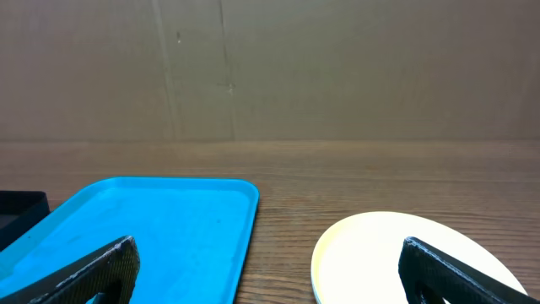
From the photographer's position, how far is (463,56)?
517 millimetres

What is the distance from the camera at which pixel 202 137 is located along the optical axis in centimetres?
66.3

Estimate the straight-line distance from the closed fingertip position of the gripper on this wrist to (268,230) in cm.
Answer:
28.4

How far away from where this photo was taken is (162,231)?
0.372 metres

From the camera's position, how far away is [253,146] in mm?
616

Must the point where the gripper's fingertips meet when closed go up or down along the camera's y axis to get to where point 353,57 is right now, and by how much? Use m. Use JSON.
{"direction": "up", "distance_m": 0.220}

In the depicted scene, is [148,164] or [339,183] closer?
[339,183]

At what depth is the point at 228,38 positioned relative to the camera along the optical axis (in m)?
0.561

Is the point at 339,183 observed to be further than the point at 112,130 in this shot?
No

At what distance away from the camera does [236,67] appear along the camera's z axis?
1.914ft

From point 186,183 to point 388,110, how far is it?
43.4 cm

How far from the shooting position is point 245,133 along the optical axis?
2.109ft

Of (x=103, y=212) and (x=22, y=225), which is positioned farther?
(x=103, y=212)

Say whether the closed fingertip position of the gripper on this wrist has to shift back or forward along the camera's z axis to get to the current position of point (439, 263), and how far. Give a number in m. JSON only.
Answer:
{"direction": "back", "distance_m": 0.021}

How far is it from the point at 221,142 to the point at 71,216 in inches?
12.80

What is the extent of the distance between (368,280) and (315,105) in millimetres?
389

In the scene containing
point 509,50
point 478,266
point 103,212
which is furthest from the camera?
point 509,50

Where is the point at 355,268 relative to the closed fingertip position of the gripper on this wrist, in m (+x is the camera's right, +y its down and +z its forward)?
(0.096, 0.093, 0.201)

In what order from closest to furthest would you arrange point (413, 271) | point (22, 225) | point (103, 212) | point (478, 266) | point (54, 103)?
point (413, 271) < point (478, 266) < point (22, 225) < point (103, 212) < point (54, 103)

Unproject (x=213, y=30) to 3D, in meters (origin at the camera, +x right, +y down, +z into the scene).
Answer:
(-0.110, -0.246, 0.560)

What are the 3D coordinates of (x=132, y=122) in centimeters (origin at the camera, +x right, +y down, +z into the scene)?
(-33.3, -6.9, 67.4)

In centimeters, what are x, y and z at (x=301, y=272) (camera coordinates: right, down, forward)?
(3.8, 13.5, 30.5)

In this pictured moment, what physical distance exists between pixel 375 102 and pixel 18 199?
653mm

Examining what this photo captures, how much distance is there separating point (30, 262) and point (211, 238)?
0.728 feet

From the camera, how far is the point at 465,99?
0.547 meters

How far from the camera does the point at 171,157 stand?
23.28 inches

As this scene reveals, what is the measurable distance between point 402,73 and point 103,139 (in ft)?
2.375
